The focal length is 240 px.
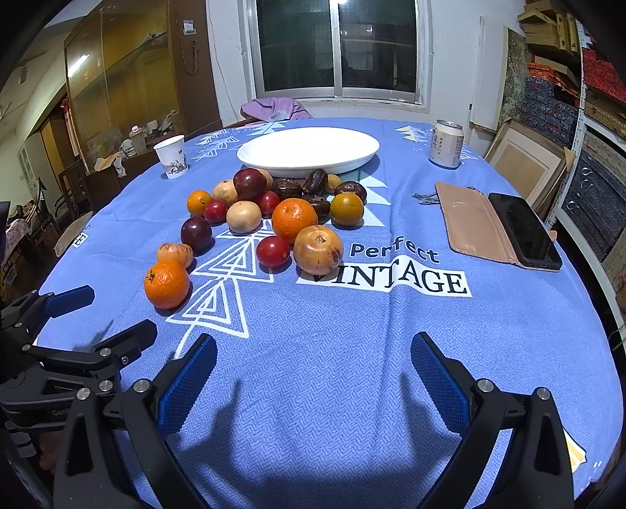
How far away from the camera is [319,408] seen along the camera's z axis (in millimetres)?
131

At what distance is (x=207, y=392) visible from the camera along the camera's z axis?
0.136 m

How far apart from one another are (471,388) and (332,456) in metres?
0.092

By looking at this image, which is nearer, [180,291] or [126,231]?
[180,291]

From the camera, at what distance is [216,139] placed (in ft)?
2.035

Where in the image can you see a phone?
(524, 231)

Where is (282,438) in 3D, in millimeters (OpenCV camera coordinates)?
(-19, 101, 116)

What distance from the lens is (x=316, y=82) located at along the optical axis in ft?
4.155

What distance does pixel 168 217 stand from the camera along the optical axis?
12.48 inches

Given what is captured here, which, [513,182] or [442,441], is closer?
[442,441]

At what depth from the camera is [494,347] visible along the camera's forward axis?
14.8 centimetres

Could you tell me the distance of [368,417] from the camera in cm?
12.5

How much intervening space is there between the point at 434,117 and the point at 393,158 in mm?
1228

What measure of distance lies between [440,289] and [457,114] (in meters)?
1.586

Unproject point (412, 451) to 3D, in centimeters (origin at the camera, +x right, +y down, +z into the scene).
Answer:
(5.9, 11.0, 10.4)

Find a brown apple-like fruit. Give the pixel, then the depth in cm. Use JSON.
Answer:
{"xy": [318, 249], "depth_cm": 20.0}

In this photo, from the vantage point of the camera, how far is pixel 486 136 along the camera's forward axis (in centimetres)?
112.2

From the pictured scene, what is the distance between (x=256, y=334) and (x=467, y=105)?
1730 millimetres

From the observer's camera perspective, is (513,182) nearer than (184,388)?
No
